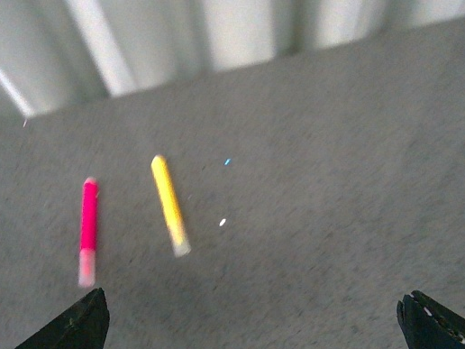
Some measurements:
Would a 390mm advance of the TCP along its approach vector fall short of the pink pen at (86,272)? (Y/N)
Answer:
N
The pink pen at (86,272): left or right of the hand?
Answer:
left
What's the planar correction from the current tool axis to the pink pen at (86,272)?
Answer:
left 142mm, then down 158mm
